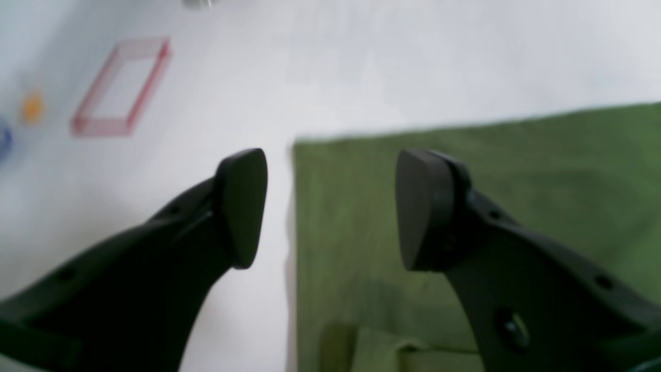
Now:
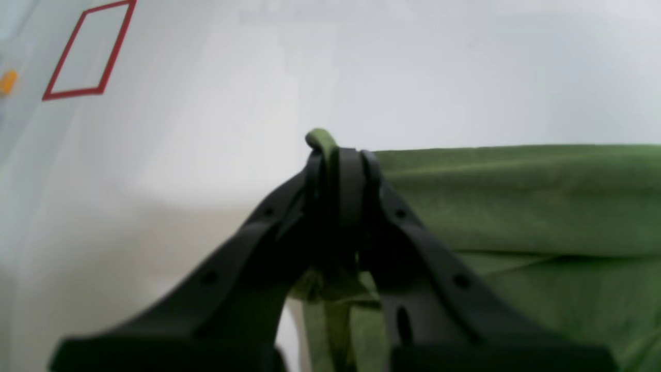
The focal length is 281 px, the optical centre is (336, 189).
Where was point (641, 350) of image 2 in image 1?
out of view
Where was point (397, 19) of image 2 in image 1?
[408, 81]
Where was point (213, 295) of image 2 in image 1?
on the gripper
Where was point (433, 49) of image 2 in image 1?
[441, 112]
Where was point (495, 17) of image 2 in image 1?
[505, 84]
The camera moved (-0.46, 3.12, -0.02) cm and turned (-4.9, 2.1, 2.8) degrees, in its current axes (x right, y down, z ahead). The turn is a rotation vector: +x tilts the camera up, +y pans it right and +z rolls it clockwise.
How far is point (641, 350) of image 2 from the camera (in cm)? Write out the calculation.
Same point in image 1: out of view, so can't triangulate
Depth: about 14.6 cm
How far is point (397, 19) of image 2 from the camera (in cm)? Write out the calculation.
Same point in image 1: (408, 81)
Lens distortion: small
Without the rotation = (408, 81) rotated by (4.9, -2.1, -2.8) degrees = (394, 50)
Shift in y = 50 - 19 = 31 px
Pixels from centre = 50 - 189 = -139 px
Depth = (focal length * move down - pixels from centre * move ahead) / shift = (281 * 3.12 - (-139) * (-0.02)) / 31 = (876.72 - 2.78) / 31 = 873.94 / 31 = 28.2 cm
